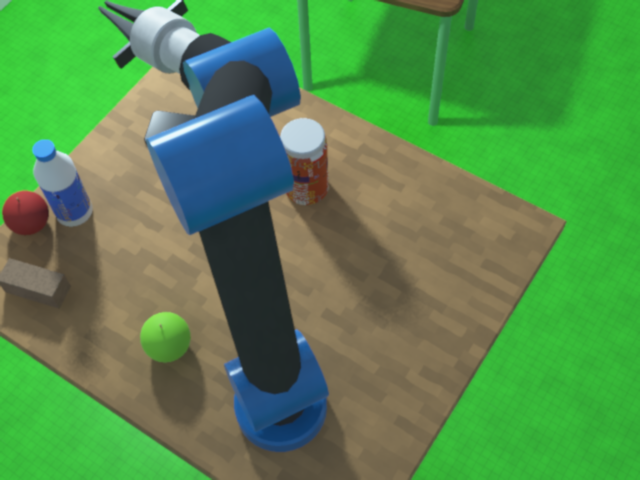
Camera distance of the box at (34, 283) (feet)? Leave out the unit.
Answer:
4.4
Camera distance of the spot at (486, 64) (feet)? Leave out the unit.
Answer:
8.9
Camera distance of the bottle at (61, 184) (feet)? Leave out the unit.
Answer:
4.4
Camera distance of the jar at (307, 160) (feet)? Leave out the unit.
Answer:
4.3
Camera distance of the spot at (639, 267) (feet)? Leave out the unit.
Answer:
7.7
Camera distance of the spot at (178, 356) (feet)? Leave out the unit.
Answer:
4.2
